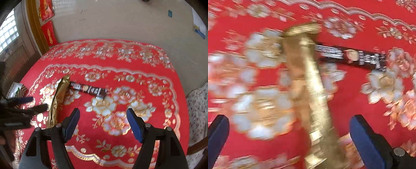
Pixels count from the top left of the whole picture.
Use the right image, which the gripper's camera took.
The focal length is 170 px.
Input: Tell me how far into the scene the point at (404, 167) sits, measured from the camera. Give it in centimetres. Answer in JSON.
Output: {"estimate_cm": 6.5}
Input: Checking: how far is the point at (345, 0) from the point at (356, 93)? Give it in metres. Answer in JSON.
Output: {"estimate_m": 0.169}
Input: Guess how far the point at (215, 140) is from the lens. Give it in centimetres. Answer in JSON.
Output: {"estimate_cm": 8.1}
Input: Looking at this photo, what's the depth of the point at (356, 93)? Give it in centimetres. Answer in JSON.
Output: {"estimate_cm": 19.5}
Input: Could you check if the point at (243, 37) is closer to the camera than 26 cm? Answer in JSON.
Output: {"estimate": true}
